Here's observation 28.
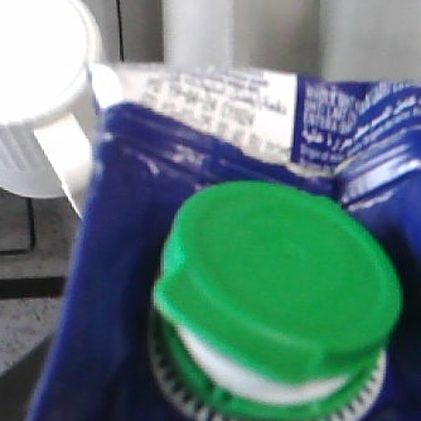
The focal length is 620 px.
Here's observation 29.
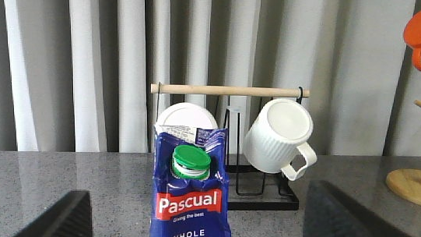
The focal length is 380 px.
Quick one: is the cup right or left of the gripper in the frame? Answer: right
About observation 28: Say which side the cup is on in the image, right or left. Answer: left
